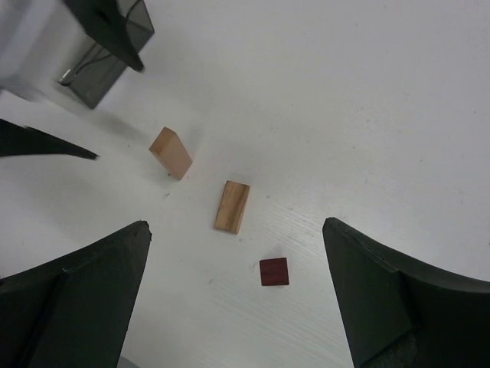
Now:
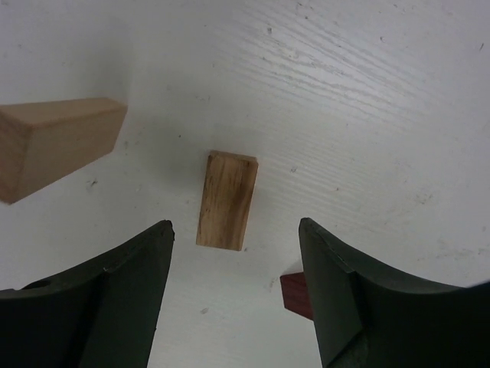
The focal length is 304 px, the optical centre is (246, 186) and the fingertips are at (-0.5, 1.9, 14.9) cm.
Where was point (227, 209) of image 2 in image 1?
[232, 207]
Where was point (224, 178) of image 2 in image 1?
[233, 190]
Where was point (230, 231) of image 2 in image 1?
[232, 219]
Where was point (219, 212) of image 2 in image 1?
[228, 209]
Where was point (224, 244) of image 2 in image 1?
[228, 227]
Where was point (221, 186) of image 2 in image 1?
[231, 194]
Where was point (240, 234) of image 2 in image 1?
[237, 222]
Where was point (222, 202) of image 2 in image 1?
[230, 203]
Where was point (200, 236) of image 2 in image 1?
[216, 221]
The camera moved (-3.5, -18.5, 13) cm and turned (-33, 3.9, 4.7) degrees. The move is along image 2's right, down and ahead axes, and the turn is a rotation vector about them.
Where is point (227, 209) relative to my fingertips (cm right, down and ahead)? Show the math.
In image 1: (232, 207)
Lens distortion: small
With the camera's turn undone = (232, 207) rotated by (33, -3.9, -4.7) degrees = (201, 19)
Disparity in y = 19 - 209 = -190 px
Pixels from centre = 19 - 186 = -167 px
Depth = (focal length * move down - pixels from centre * move ahead) / disparity = (304 * (-18.5) - (-167) * 13) / (-190) = (-5624 - (-2171)) / (-190) = -3453 / (-190) = 18.2 cm
Right of the camera = (x - centre x) * depth / focal length = (227 - 246) * 18.2 / 304 = -1.1 cm
Down from the camera = (y - centre y) * depth / focal length = (209 - 186) * 18.2 / 304 = 1.4 cm
From the fingertips = (right, down, depth) - fingertips = (-1.1, 1.4, 18.2) - (-0.5, 1.9, 14.9) = (-0.6, -0.5, 3.3) cm
Between the fingers? no
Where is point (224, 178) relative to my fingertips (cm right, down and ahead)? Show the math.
In image 1: (233, 190)
Lens distortion: small
With the camera's turn undone = (233, 190) rotated by (33, -3.9, -4.7) degrees = (199, -4)
Disparity in y = -4 - 178 = -182 px
Pixels from centre = -4 - 186 = -190 px
Depth = (focal length * move down - pixels from centre * move ahead) / disparity = (304 * (-18.5) - (-190) * 13) / (-182) = (-5624 - (-2470)) / (-182) = -3154 / (-182) = 17.3 cm
Right of the camera = (x - centre x) * depth / focal length = (224 - 246) * 17.3 / 304 = -1.3 cm
Down from the camera = (y - centre y) * depth / focal length = (178 - 186) * 17.3 / 304 = -0.5 cm
From the fingertips = (right, down, depth) - fingertips = (-1.3, -0.5, 17.3) - (-0.5, 1.9, 14.9) = (-0.8, -2.4, 2.4) cm
Between the fingers? no
